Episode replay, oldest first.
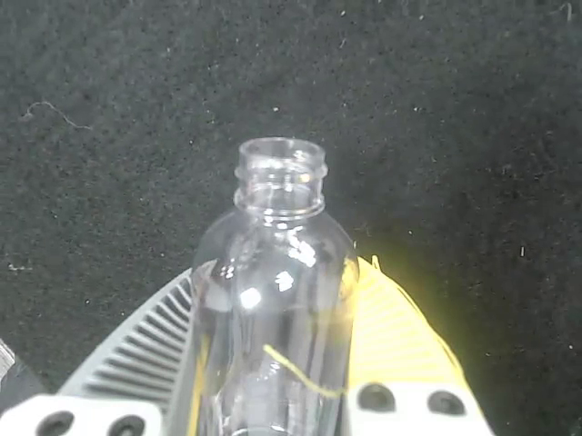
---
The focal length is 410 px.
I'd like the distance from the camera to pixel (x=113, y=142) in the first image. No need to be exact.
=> 145 millimeters
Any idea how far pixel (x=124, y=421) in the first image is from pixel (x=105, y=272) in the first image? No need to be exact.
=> 96 millimeters
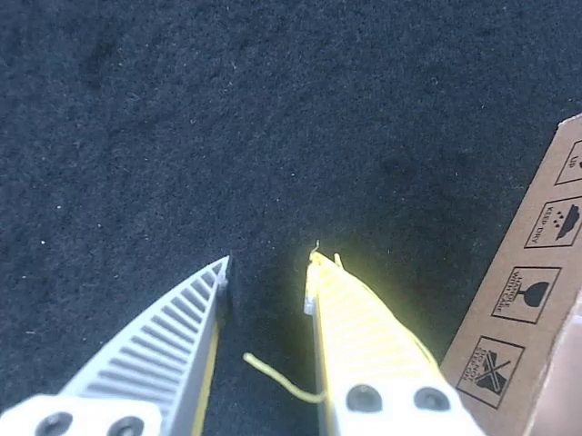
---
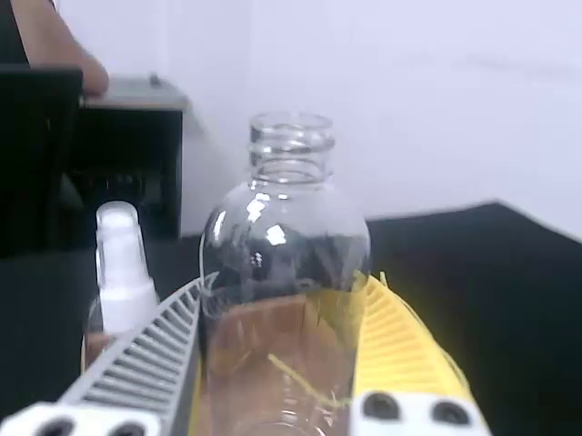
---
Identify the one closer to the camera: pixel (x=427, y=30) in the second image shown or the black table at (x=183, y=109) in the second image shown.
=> The black table at (x=183, y=109) in the second image shown
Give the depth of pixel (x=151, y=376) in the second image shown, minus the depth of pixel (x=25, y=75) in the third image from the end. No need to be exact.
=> -54 millimeters
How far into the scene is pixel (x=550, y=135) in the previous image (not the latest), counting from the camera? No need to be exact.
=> 192 millimeters
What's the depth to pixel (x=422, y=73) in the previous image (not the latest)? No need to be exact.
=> 185 millimeters
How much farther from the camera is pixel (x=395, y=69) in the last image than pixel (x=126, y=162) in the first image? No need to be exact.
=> 874 millimeters
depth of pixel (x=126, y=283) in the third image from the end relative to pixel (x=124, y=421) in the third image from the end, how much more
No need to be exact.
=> 86 millimeters
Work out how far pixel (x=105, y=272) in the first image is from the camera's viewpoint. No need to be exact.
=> 158 millimeters
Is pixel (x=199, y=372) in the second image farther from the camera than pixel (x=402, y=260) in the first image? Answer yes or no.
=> No
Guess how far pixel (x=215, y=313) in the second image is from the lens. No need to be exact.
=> 116 millimeters
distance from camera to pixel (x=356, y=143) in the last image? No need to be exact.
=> 1164 millimeters
